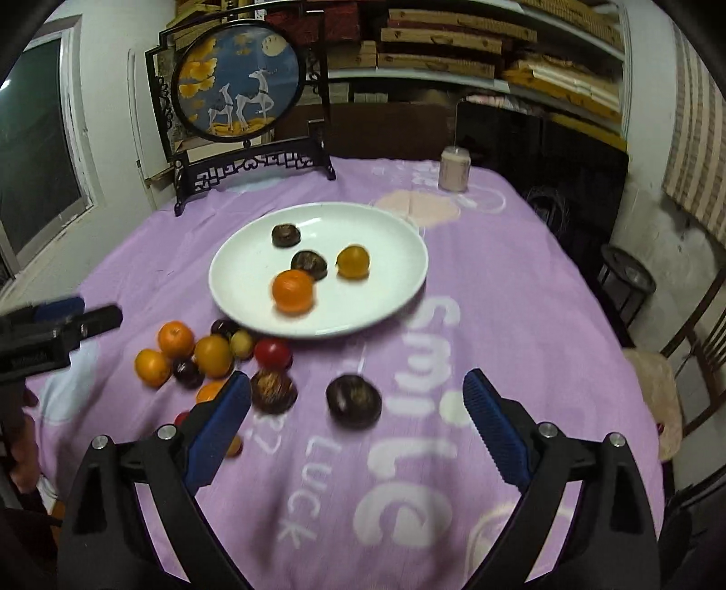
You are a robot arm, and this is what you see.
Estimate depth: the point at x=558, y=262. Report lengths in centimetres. About 33.3 centimetres
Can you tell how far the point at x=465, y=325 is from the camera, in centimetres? About 26.6 centimetres
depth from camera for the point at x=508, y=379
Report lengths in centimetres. About 21.7 centimetres
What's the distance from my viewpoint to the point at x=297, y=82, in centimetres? About 47.7 centimetres
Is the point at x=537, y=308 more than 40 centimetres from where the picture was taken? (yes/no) No
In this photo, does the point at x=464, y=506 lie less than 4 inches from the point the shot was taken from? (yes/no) No
